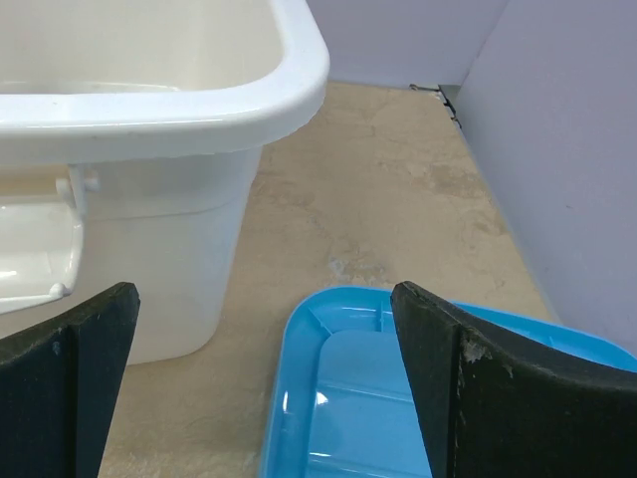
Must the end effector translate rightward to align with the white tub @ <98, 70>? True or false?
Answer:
false
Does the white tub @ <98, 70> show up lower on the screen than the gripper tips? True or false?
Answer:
false
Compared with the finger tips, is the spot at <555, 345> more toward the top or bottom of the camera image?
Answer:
bottom
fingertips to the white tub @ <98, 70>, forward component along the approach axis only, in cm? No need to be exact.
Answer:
about 29 centimeters
